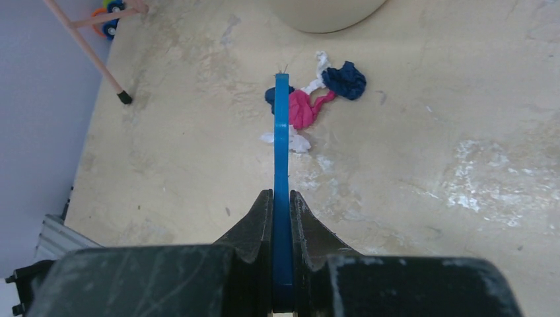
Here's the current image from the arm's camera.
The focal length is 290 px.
[request] What's the z-distance of pixel (246,176) from the camera? No need to be exact.
[reply] approx. 43 centimetres
[request] What's the camera depth reading for pixel (314,133)? No need to be exact.
[reply] approx. 39 centimetres
[request] Camera-to-pixel (385,130) range? No need to be exact.
[reply] approx. 35 centimetres
[request] I need to know which of pixel (404,295) and pixel (17,72) is farther from the camera.
[reply] pixel (17,72)
[request] the depth at pixel (405,254)? No need to be exact.
[reply] approx. 32 centimetres
[request] Estimate the camera's range to pixel (541,158). No need to be exact.
[reply] approx. 28 centimetres
[request] If you measured straight from pixel (314,133) to pixel (17,72) with a ruler, what would you get? No need to be exact.
[reply] approx. 62 centimetres
[request] Distance between pixel (385,130) and pixel (541,158) please
No need to be exact.
[reply] approx. 15 centimetres
